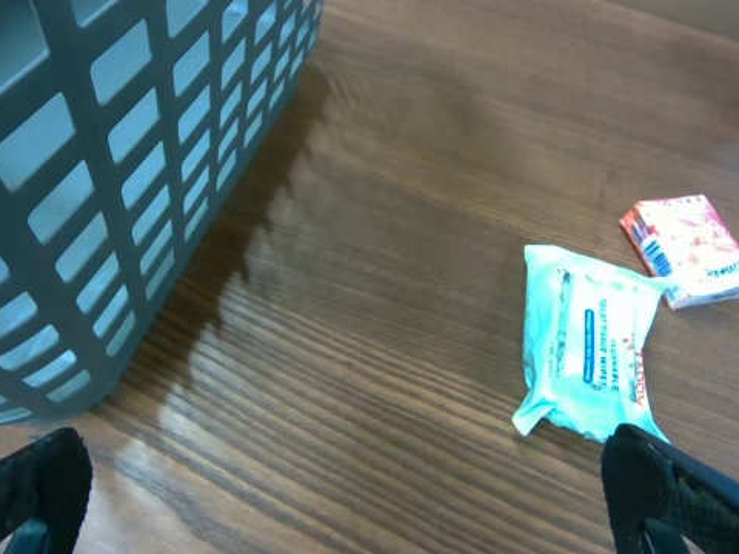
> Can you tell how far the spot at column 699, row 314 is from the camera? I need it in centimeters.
About 33.6 cm
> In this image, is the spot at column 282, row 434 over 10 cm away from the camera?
Yep
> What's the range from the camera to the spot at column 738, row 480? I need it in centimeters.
About 27.6 cm
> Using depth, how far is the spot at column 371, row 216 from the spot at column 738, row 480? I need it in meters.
About 0.257 m
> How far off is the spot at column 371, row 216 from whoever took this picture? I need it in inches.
About 13.3 in
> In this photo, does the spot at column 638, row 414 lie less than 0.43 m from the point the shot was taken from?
Yep
